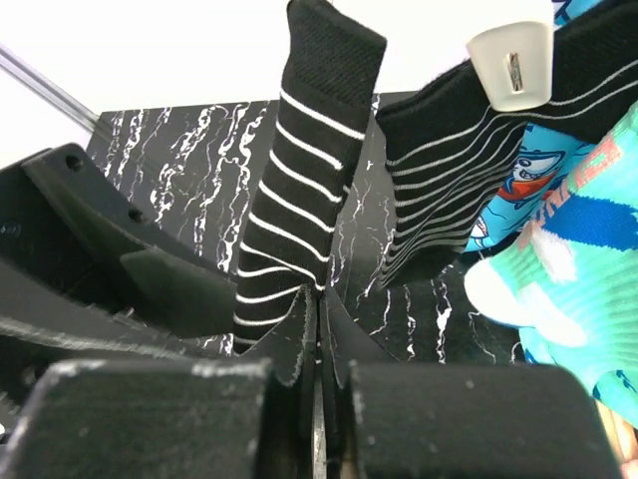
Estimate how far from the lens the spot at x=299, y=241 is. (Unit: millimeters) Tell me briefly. Around 132 millimetres.
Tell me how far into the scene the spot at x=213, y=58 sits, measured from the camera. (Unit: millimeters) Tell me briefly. Roughly 608 millimetres.
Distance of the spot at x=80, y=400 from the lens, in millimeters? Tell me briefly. Looks like 32 millimetres.
